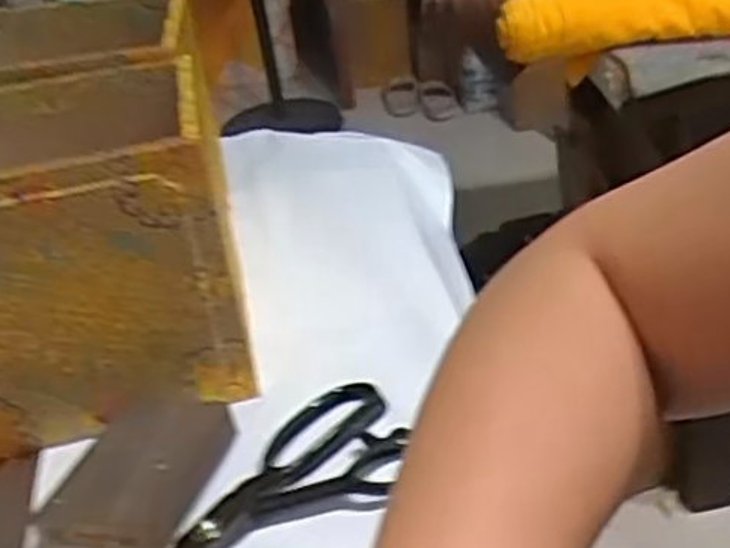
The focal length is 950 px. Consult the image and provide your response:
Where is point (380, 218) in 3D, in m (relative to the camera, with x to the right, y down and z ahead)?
(0.015, -0.050, 0.838)

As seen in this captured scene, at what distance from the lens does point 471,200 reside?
2.192m

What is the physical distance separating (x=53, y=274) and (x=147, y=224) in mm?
59

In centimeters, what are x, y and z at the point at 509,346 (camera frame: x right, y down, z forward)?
(5.0, 2.5, 32.7)

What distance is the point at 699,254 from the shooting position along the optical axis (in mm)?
319

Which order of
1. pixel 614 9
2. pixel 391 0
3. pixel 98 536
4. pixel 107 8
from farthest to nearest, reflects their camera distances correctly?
pixel 391 0 > pixel 614 9 > pixel 107 8 > pixel 98 536

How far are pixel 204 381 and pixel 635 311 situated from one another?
342mm

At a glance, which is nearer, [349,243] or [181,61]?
[181,61]

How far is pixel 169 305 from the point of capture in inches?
22.47

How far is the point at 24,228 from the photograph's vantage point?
0.529m

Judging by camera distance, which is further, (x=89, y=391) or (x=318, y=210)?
(x=318, y=210)

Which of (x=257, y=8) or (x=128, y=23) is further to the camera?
(x=257, y=8)

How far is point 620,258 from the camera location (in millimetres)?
338

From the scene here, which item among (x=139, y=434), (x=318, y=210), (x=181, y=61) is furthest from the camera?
(x=318, y=210)

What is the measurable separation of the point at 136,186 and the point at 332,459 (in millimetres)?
187

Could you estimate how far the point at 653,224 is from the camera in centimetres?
33.6

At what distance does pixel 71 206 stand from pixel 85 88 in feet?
0.469

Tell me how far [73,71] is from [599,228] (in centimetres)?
41.6

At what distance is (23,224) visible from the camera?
52.7 cm

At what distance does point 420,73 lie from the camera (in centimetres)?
280.1

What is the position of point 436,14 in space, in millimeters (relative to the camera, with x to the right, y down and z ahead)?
(84, -302, 1087)

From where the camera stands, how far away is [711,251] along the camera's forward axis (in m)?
0.316

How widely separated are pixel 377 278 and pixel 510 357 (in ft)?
1.511
